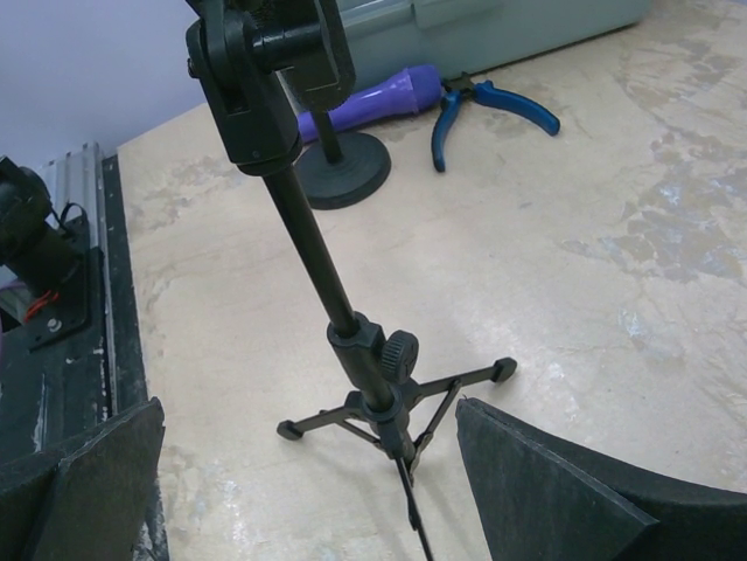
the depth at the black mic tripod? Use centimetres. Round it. 12 cm
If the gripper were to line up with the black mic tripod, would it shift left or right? left
